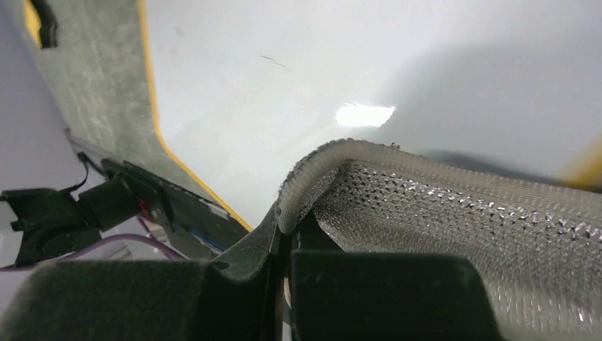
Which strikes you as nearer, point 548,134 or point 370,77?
point 548,134

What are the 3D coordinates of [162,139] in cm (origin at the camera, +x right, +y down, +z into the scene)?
(-15.2, -3.1, 32.4)

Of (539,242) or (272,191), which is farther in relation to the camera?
(272,191)

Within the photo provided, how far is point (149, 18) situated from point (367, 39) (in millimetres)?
191

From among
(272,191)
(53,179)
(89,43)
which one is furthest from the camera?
(53,179)

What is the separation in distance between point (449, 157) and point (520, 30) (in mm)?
53

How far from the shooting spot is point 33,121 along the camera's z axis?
1.866 ft

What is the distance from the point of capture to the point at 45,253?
0.355 meters

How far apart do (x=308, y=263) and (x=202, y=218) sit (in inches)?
13.18

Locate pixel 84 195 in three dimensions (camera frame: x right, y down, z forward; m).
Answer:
(-0.294, 0.035, 0.403)

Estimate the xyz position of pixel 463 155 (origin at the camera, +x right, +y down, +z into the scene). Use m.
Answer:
(0.065, -0.006, 0.128)

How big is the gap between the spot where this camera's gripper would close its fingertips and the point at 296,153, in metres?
0.053

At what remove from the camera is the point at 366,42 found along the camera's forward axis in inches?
5.25

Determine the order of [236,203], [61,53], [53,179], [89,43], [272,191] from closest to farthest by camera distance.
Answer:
[272,191]
[236,203]
[89,43]
[61,53]
[53,179]

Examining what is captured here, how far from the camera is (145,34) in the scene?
0.253 meters

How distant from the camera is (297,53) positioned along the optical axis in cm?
15.9

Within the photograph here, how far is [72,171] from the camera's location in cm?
63.9

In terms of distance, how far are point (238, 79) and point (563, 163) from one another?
0.564ft

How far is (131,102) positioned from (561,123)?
36.5cm

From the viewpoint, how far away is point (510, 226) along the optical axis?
0.095 meters

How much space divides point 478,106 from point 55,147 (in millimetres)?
748

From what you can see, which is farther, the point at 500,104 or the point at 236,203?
the point at 236,203

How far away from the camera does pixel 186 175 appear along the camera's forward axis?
1.064 feet

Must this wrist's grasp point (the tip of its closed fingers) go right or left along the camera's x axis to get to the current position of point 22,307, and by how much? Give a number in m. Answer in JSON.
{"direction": "left", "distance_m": 0.022}

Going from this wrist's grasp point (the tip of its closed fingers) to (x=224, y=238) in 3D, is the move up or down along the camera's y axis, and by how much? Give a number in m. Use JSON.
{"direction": "down", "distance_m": 0.055}

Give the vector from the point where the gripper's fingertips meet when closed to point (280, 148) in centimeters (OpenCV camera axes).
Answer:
(-1.2, -3.2, 5.2)

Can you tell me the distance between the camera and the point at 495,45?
105mm
